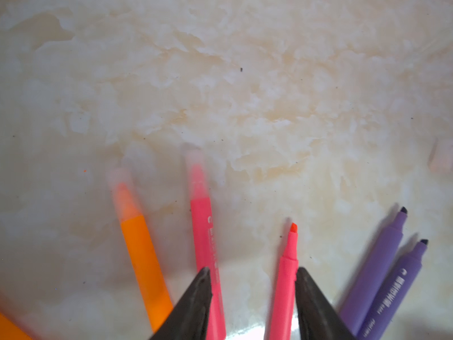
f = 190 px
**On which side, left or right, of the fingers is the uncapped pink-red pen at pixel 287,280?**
It's right for the uncapped pink-red pen at pixel 287,280.

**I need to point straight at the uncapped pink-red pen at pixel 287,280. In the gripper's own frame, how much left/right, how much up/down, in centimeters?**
To line the gripper up with the uncapped pink-red pen at pixel 287,280 in its own frame, it should move 2.9 centimeters right and 5.0 centimeters down.

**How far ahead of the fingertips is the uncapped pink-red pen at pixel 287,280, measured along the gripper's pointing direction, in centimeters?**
3.4 centimeters forward.

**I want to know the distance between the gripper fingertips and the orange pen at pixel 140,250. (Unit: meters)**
Roughly 0.083 meters.

